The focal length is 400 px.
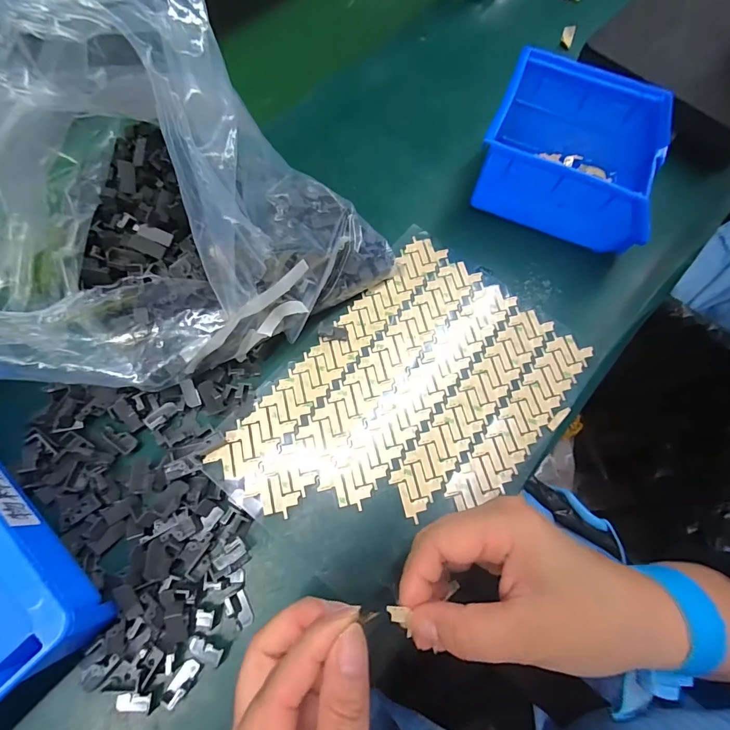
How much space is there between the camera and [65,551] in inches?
9.27

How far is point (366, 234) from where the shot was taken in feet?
0.97

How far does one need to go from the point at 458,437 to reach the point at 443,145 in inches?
9.96

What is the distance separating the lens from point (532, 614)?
163 mm

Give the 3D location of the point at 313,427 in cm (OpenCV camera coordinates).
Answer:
(-3.6, 4.3, 27.8)

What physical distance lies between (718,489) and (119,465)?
56.7 centimetres

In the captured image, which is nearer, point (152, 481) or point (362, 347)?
point (152, 481)

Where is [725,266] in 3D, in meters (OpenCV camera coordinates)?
(0.459, -0.125, 0.514)

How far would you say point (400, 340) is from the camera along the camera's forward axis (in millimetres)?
303

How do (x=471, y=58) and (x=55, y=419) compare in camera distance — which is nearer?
(x=55, y=419)

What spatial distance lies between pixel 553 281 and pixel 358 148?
202mm

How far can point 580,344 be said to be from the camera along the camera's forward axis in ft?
1.01

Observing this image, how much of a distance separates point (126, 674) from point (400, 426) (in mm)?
213

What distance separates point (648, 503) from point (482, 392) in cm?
38.4

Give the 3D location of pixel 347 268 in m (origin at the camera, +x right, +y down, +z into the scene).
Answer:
(-0.012, -0.068, 0.286)

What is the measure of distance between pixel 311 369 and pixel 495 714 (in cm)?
26.7

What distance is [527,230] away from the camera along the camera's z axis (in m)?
0.34

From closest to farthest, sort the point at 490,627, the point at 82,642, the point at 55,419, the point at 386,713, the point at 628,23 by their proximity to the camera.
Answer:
the point at 490,627 → the point at 82,642 → the point at 55,419 → the point at 386,713 → the point at 628,23

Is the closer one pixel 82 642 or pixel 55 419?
pixel 82 642

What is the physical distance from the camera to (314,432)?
277 mm

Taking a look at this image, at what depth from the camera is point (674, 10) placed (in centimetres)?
37.0

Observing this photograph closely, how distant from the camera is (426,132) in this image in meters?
0.36

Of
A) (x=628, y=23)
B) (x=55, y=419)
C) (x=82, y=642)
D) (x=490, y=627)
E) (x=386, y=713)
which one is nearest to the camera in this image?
(x=490, y=627)
